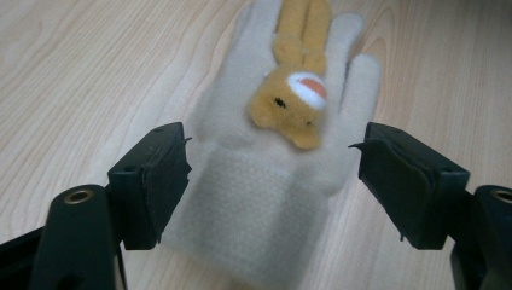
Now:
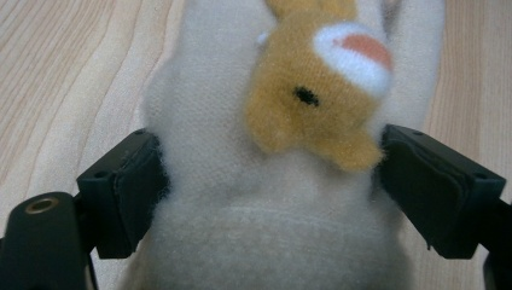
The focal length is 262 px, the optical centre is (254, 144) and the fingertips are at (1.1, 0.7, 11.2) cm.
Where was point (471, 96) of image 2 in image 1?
[401, 122]
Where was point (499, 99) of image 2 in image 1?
[419, 127]
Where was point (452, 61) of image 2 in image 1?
[392, 98]
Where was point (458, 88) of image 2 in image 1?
[393, 116]
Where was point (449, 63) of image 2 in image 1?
[391, 100]
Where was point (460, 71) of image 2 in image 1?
[397, 106]
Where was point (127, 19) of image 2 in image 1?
[188, 50]
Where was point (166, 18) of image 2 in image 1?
[212, 52]
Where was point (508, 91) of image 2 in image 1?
[426, 122]
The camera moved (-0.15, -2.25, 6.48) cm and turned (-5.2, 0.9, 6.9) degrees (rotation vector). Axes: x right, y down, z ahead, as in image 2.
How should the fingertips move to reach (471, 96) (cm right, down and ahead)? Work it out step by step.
Same point in image 1: (401, 122)
Lens distortion: small
With the camera's turn undone = (401, 122) rotated by (5.2, -0.9, -6.9) degrees = (393, 81)
Shift in x = 393 - 471 = -78 px
Pixels from centre = 393 - 254 = 139 px
Depth = (focal length * move right - pixels from centre * move ahead) / shift = (262 * (-0.15) - 139 * 6.48) / (-78) = (-39.3 - 900.72) / (-78) = -940.02 / (-78) = 12.1 cm
Right of the camera = (x - centre x) * depth / focal length = (471 - 254) * 12.1 / 262 = 10.0 cm
Down from the camera = (y - centre y) * depth / focal length = (96 - 144) * 12.1 / 262 = -2.2 cm
Offset = (right, down, depth) - fingertips = (10.0, -2.2, 12.1) - (1.1, 0.7, 11.2) = (8.9, -2.9, 0.9) cm
If I closed now, would that point be between the fingertips? no
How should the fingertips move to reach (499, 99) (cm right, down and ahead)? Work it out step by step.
Same point in image 1: (419, 127)
Lens distortion: small
With the camera's turn undone = (419, 127) rotated by (5.2, -0.9, -6.9) degrees = (411, 84)
Shift in x = 411 - 499 = -88 px
Pixels from centre = 411 - 254 = 157 px
Depth = (focal length * move right - pixels from centre * move ahead) / shift = (262 * (-0.15) - 157 * 6.48) / (-88) = (-39.3 - 1017.36) / (-88) = -1056.66 / (-88) = 12.0 cm
Right of the camera = (x - centre x) * depth / focal length = (499 - 254) * 12.0 / 262 = 11.2 cm
Down from the camera = (y - centre y) * depth / focal length = (99 - 144) * 12.0 / 262 = -2.1 cm
Offset = (right, down, depth) - fingertips = (11.2, -2.1, 12.0) - (1.1, 0.7, 11.2) = (10.1, -2.8, 0.8) cm
If I closed now, would that point be between the fingertips? no
